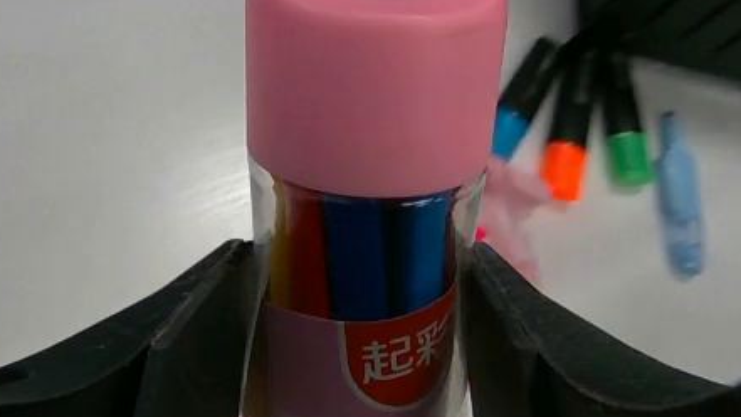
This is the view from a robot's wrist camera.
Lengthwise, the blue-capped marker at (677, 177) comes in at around 4.6 in.
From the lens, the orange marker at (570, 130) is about 16.7 in away.
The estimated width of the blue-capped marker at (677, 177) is 1.1 in.
